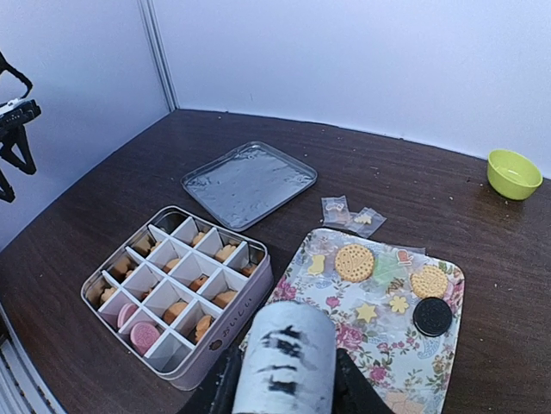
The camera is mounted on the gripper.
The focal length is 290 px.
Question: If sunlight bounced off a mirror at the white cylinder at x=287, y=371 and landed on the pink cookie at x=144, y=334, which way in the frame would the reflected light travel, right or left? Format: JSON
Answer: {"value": "left"}

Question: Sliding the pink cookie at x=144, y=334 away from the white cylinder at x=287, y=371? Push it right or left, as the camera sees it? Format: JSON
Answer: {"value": "left"}

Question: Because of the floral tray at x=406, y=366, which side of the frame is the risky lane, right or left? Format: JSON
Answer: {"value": "right"}

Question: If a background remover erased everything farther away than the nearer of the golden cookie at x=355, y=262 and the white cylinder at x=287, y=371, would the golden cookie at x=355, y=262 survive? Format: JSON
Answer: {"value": "no"}

